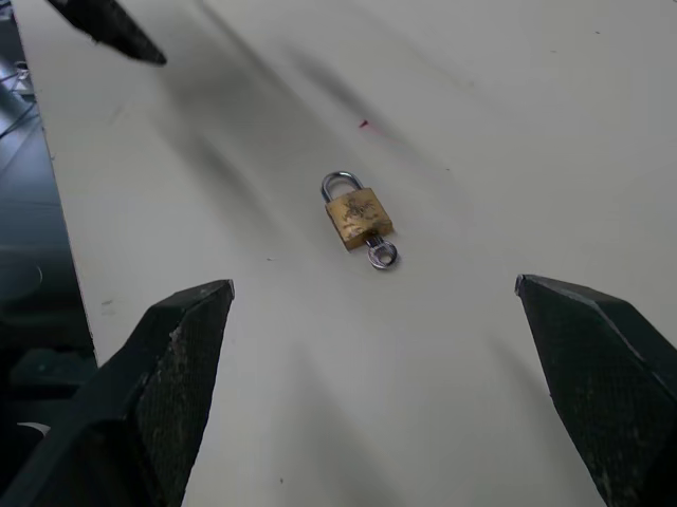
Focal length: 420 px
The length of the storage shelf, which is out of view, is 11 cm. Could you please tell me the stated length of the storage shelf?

11 cm

How much more depth does pixel (404, 141) have than pixel (145, 361)? [centimeters] Reply in plain English.

15.2 cm behind.

Order the key at (381, 255) and pixel (346, 104) by distance to the camera: which is closest? Reply in plain English.

The key at (381, 255), it seems.

Work out which of pixel (413, 99) and pixel (273, 257) is closer to the camera. Reply in plain English.

Pixel (273, 257) sits closer.

Could you estimate how far pixel (75, 223) is from the camera? [centimeters] Reply in plain English.

I'd say 20.3 cm.

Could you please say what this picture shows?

It shows a small brass padlock with a key in it on a white surface, with dark gripper fingers around it.

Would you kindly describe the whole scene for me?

A small, worn brass padlock with a silver key in it lies on a plain white surface. Dark gripper fingers reach in from the lower left and lower right, and another dark, blurry tip appears at the upper left. A few small specks, including a red one, are scattered on the surface, and a dark area is visible beyond its left edge.

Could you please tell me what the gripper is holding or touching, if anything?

Nothing at the moment.

